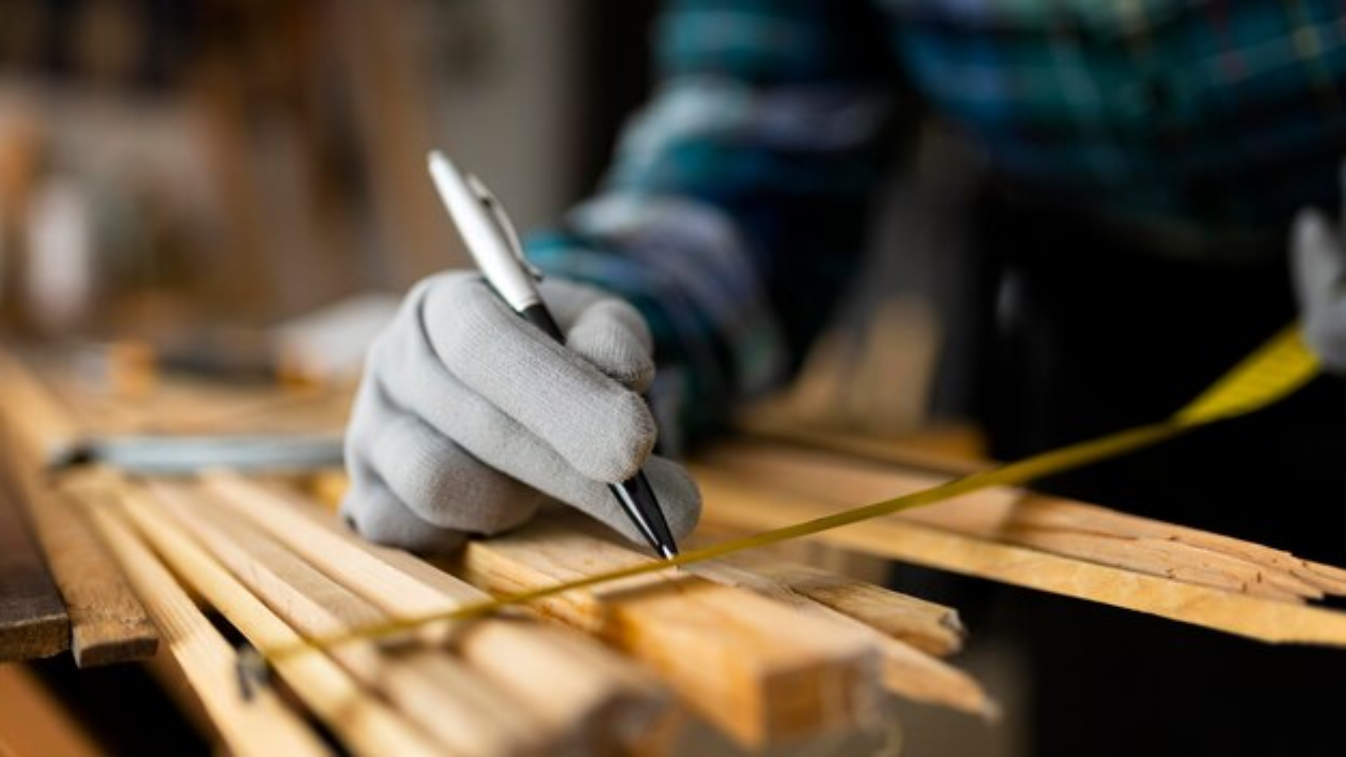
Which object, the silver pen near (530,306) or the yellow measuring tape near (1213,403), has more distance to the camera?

the yellow measuring tape

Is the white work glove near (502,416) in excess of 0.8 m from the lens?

no

